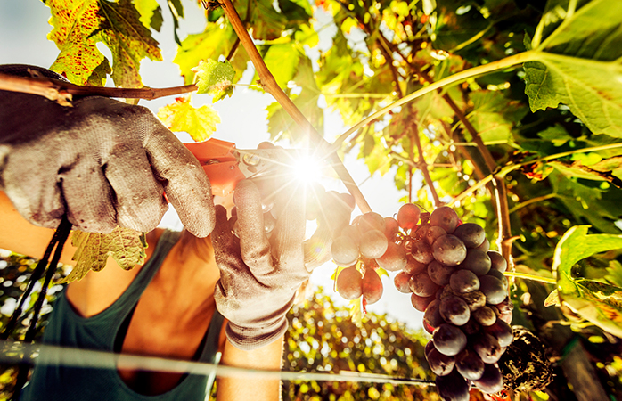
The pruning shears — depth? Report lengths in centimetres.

24.8

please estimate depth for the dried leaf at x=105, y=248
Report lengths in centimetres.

24.8

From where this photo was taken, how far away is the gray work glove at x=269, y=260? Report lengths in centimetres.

23.9

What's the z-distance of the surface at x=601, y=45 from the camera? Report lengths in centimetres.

18.6

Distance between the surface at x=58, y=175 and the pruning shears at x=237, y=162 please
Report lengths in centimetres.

11.4

